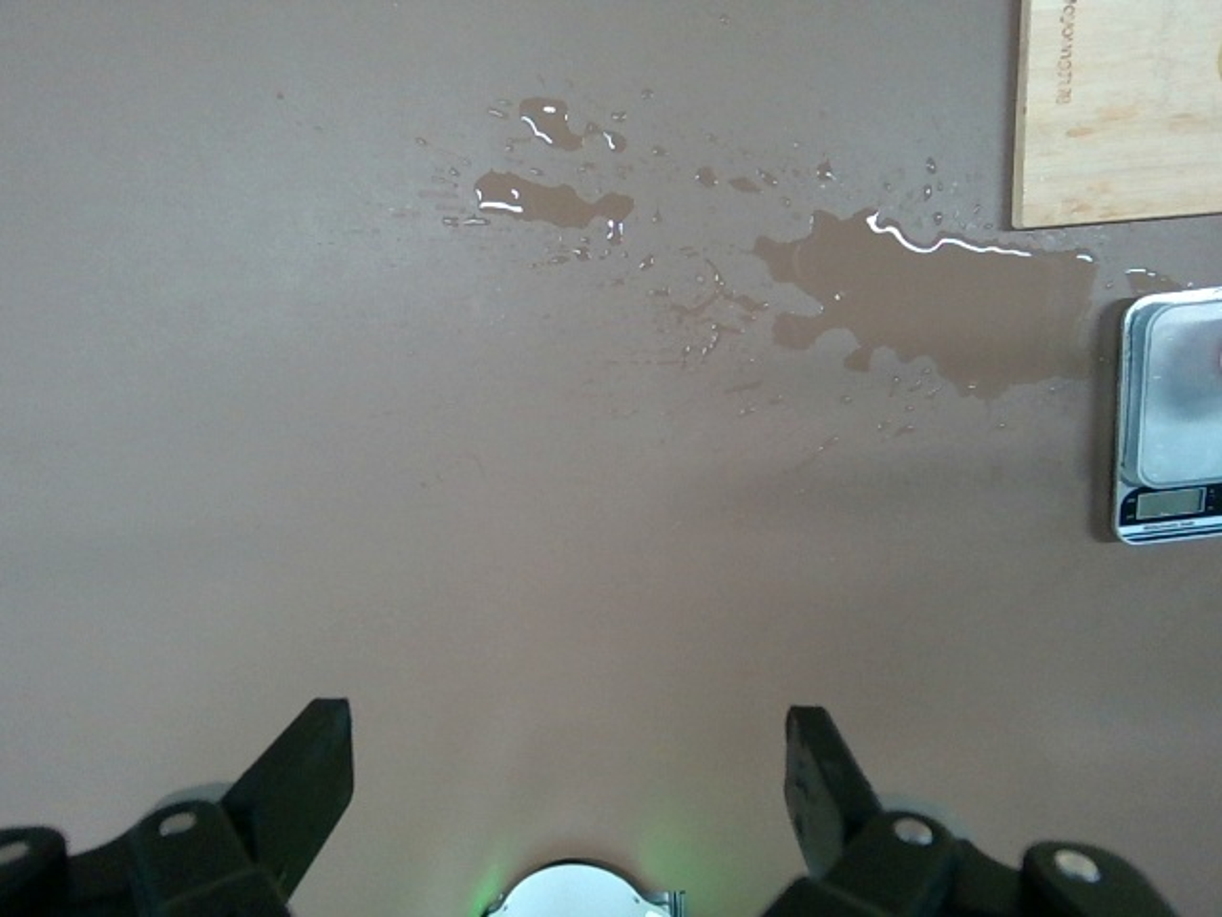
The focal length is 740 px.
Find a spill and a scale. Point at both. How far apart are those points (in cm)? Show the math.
Spill: pixel (995, 314), depth ≈ 58.5 cm
Scale: pixel (1169, 405), depth ≈ 56.5 cm
Gap across the image ≈ 14.5 cm
Depth gap = 58.5 - 56.5 = 2.0 cm
Distance = sqrt(gap across the image^2 + depth gap^2) = sqrt(14.5^2 + 2.0^2) = 14.6 cm
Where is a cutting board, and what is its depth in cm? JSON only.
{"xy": [1117, 132], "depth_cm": 53.9}
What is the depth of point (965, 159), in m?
0.56
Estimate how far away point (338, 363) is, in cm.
59.2
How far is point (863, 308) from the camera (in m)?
0.58
